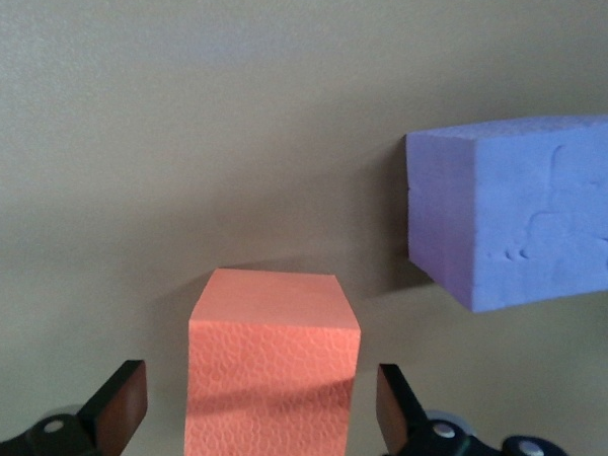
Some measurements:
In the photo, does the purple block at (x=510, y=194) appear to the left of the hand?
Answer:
no
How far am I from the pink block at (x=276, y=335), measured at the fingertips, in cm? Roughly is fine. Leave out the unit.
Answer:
5
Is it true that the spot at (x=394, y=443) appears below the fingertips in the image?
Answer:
yes
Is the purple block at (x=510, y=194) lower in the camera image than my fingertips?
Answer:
no
